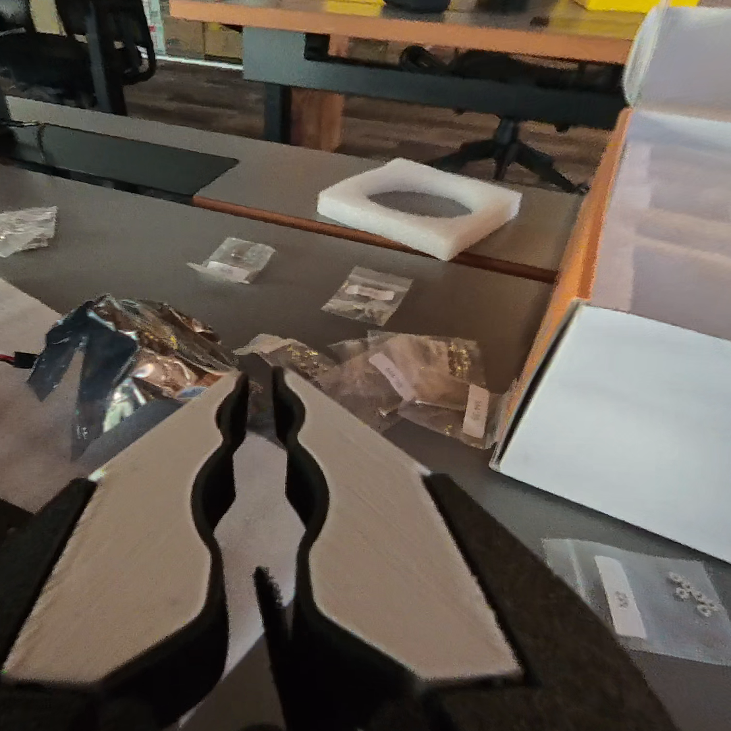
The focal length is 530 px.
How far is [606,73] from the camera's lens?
114.8 centimetres

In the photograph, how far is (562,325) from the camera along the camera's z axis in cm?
20.2

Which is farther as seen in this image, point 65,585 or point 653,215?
point 653,215

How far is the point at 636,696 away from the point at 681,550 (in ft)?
0.632

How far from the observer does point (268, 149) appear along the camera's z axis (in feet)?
1.822

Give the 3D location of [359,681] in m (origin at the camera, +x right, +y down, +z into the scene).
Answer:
(-0.001, 0.041, 0.065)

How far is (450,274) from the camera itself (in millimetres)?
388

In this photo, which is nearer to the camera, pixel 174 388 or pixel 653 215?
pixel 174 388

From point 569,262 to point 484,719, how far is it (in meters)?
0.265

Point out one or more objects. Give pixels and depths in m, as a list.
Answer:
- crumpled silver foil bag (128, 350): 0.192 m
- open white box (730, 446): 0.203 m

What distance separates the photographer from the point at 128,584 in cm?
6.6

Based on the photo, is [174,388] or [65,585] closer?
[65,585]

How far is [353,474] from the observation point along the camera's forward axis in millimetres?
95

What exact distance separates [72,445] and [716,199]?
0.361m

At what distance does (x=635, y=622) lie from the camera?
0.646 feet

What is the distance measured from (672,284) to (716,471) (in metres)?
0.085

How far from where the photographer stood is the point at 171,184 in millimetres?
460

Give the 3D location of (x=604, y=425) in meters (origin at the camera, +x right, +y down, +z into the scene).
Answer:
(0.084, 0.025, 0.214)
